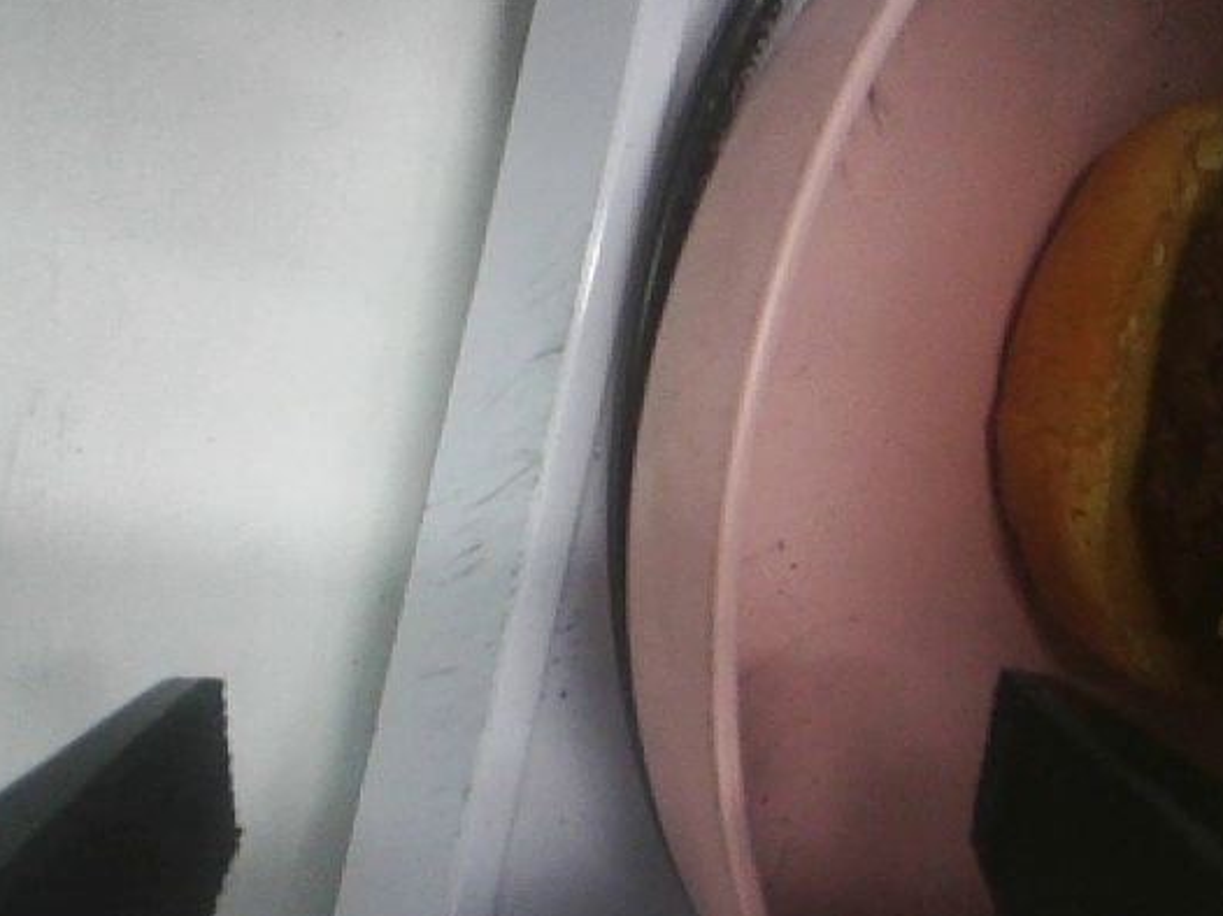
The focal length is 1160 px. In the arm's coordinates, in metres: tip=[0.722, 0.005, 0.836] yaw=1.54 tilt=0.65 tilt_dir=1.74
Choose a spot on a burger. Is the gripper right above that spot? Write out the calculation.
Burger: at (1175, 412)
Where the gripper would land: (279, 549)
Error right in the image ≈ 0.110 m
Error up in the image ≈ 0.023 m
Image right, in the arm's axes = (cos(yaw), sin(yaw)) = (cos(1.54), sin(1.54)) = (0.031, 1.000)
Image up, in the arm's axes = (-sin(yaw), cos(yaw)) = (-1.000, 0.031)
Move = error right × image right + error up × image up = 0.110 × (0.031, 1.000) + 0.023 × (-1.000, 0.031) = (-0.020, 0.111) m
Goal = tip + move = (0.722, 0.005) + (-0.020, 0.111) = (0.702, 0.116) m
Length of the move = √((-0.020)² + 0.111²) = 0.113 m
Lined up (within 0.02 m)? 0.113 ≥ 0.02, so no
